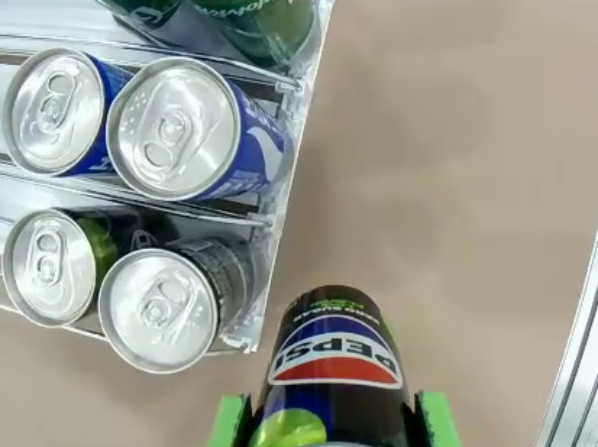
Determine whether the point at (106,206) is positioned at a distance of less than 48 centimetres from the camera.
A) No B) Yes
B)
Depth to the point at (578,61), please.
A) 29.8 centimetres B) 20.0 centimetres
A)
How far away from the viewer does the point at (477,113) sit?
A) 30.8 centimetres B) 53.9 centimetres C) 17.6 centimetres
A)
